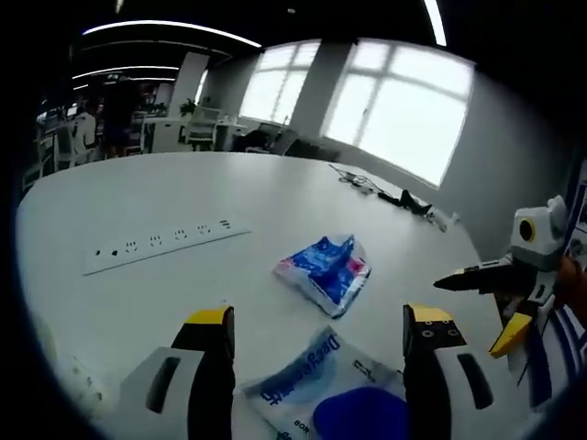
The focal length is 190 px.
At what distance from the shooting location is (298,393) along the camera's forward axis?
0.114m

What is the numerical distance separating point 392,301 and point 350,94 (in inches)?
106.42

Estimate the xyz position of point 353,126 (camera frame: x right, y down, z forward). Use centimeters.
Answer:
(52.1, -129.4, 224.9)

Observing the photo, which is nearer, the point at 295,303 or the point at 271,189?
the point at 295,303

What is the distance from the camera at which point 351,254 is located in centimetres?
32.7

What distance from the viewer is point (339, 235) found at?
40.1 centimetres

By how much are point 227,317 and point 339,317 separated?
15.9 centimetres

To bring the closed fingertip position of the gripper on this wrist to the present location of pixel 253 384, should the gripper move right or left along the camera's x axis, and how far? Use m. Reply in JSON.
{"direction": "left", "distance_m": 0.046}

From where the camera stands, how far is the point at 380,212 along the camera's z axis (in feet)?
2.196

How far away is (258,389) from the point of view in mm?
103

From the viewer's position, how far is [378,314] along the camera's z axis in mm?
236

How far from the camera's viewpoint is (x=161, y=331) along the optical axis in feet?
0.396

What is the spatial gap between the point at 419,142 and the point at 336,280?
7.090 ft

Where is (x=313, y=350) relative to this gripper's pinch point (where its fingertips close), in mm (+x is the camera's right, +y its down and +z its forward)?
(2, 55, 17)

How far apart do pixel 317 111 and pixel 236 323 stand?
2.881 meters

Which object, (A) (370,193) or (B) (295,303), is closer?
(B) (295,303)

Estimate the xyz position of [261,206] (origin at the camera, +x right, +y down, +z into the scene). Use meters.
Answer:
(-0.111, -0.043, 0.409)

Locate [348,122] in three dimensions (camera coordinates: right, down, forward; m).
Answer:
(0.469, -1.377, 2.273)

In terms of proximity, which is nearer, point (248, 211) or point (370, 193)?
point (248, 211)

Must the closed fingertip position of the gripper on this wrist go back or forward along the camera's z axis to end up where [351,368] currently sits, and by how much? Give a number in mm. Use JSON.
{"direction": "forward", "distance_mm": 20}

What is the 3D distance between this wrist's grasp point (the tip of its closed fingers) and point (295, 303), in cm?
10.3

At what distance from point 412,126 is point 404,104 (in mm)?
289

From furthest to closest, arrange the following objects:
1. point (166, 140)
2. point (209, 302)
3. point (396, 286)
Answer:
1. point (166, 140)
2. point (396, 286)
3. point (209, 302)

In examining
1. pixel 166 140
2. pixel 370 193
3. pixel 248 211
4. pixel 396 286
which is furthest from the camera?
pixel 166 140

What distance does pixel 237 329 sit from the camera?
0.161 metres

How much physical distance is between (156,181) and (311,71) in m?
3.103

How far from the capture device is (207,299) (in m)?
0.178
